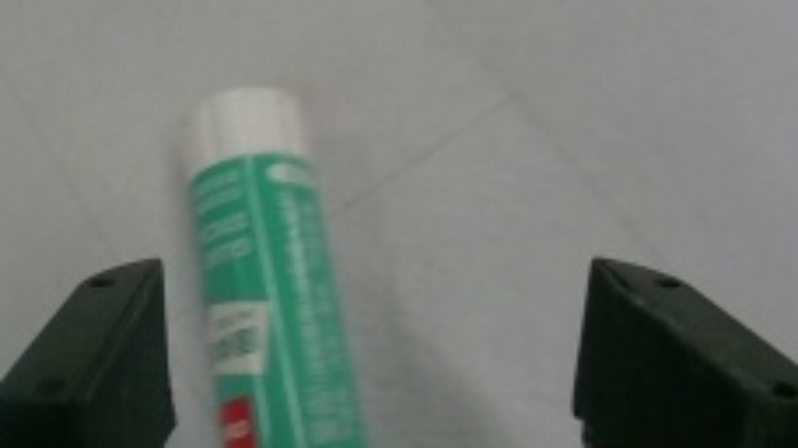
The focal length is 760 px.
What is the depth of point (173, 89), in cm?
17.5
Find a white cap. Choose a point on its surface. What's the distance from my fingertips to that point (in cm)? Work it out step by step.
Where the fingertips would meet: pixel (366, 330), depth ≈ 11.2 cm
White cap: pixel (250, 120), depth ≈ 14.2 cm
Forward = object depth − fingertip depth = 14.2 − 11.2 = 3.0 cm
Right of the fingertips ≈ -1.9 cm
Down from the fingertips ≈ -3.7 cm
Straight-line distance = √(forward² + right² + down²) = √(3.0² + (-1.9)² + (-3.7)²) = 5.1 cm
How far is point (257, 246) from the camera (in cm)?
13.5
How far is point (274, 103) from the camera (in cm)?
14.5
